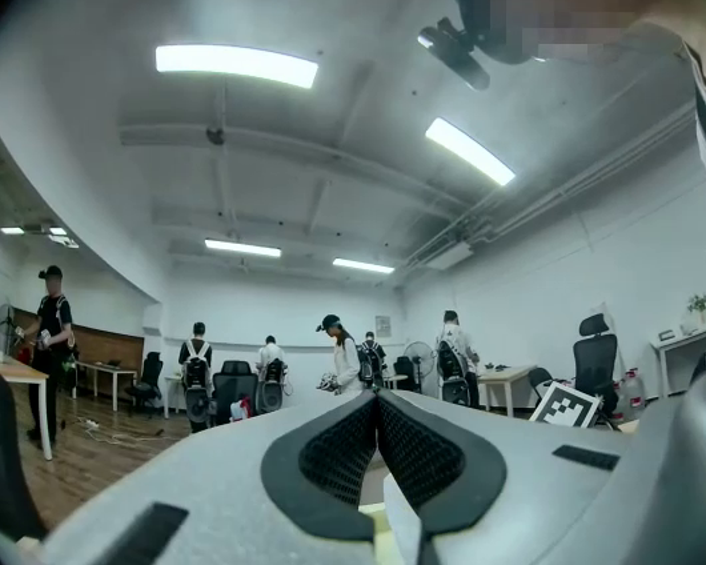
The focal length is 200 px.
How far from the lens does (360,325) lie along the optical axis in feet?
15.598

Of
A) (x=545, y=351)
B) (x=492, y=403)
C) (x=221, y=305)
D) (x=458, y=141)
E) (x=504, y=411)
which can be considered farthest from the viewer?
(x=221, y=305)

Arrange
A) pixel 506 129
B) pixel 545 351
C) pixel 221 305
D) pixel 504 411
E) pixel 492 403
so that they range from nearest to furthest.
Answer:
pixel 506 129
pixel 545 351
pixel 504 411
pixel 492 403
pixel 221 305

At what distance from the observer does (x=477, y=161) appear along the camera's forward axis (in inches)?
62.98

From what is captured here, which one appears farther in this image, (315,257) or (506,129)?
(315,257)

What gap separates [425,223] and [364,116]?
2171 millimetres

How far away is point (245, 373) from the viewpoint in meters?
2.092

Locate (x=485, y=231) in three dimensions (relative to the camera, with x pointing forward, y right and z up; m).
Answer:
(2.688, 2.018, 0.812)

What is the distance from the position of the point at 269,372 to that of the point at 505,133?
191.90 inches

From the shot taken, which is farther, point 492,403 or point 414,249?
point 414,249

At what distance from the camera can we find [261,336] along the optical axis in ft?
12.930

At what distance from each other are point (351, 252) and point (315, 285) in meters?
1.321

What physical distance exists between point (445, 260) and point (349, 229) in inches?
75.07

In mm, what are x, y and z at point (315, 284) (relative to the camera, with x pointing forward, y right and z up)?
(4688, -887, -45)

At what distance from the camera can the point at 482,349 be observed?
303.6 cm

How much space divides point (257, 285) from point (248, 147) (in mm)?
2858

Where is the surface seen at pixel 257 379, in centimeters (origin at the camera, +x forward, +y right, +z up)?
(217.3, -115.8, -114.4)

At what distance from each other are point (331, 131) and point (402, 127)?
86.6 centimetres

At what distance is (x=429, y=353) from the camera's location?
3.974 meters

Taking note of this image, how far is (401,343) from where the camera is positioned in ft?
16.366

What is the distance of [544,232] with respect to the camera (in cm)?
224.4

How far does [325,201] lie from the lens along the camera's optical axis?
10.176 ft

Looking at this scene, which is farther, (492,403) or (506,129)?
(492,403)
